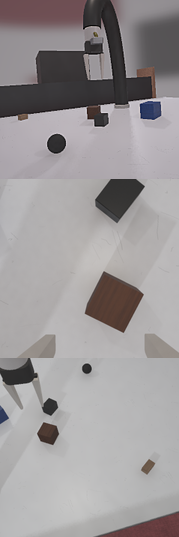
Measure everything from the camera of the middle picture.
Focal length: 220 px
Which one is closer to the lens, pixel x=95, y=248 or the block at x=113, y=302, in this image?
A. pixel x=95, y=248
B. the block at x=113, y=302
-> B. the block at x=113, y=302
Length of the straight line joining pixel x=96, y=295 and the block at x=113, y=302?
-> 0.021 m
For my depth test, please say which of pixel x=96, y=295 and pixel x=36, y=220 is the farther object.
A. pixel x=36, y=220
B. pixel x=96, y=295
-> A. pixel x=36, y=220
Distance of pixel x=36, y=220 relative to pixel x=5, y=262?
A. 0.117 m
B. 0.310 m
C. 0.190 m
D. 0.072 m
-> D. 0.072 m
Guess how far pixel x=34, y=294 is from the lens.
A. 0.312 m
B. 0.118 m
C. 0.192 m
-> A. 0.312 m
